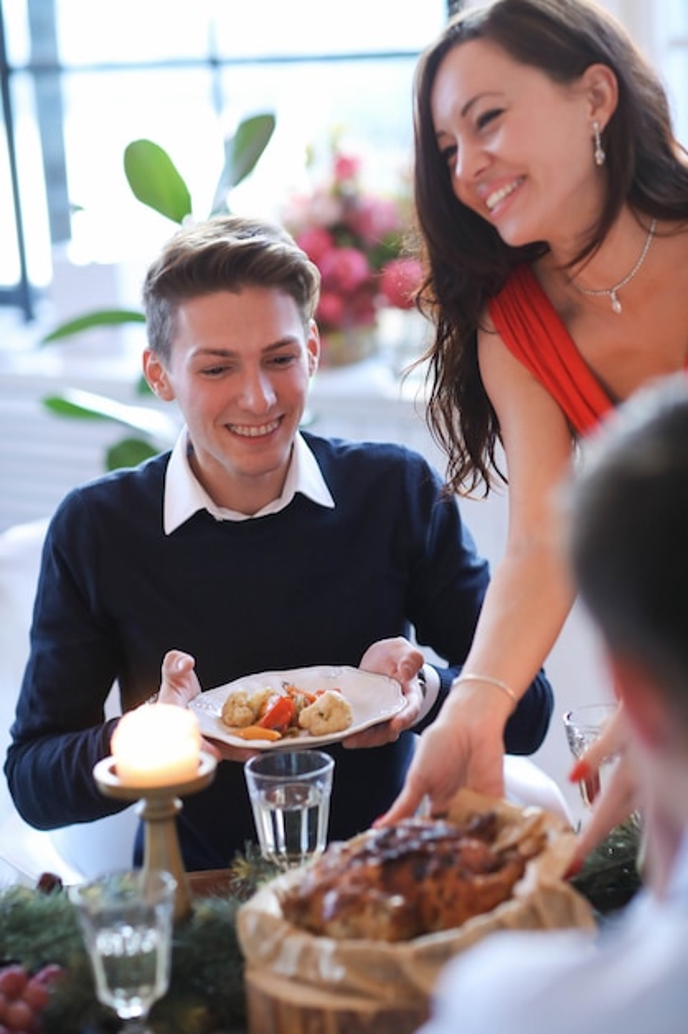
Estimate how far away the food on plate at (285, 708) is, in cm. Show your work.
Edge pixels: (220, 718), (349, 705)
True span ≈ 16.6 cm
Apparent span = √((349 - 220)² + (718 - 705)²) = 130 px
Focal length ≈ 1500 px
Distance = focal length · true span / apparent span = 1500 · 16.6 / 130 = 191.5 cm
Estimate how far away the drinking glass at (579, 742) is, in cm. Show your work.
Edge pixels: (589, 705), (588, 807)
True span ≈ 11.5 cm
Apparent span = √((589 - 588)² + (807 - 705)²) = 102 px
Distance = focal length · true span / apparent span = 1500 · 11.5 / 102 = 169.1 cm
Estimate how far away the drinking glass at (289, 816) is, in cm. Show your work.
Edge pixels: (288, 751), (288, 868)
True span ≈ 12.0 cm
Apparent span = 868 - 751 = 117 px
Distance = focal length · true span / apparent span = 1500 · 12.0 / 117 = 153.8 cm
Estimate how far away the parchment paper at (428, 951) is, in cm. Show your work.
Edge pixels: (248, 967), (572, 841)
True span ≈ 27.2 cm
Apparent span = √((572 - 248)² + (967 - 841)²) = 348 px
Distance = focal length · true span / apparent span = 1500 · 27.2 / 348 = 117.2 cm
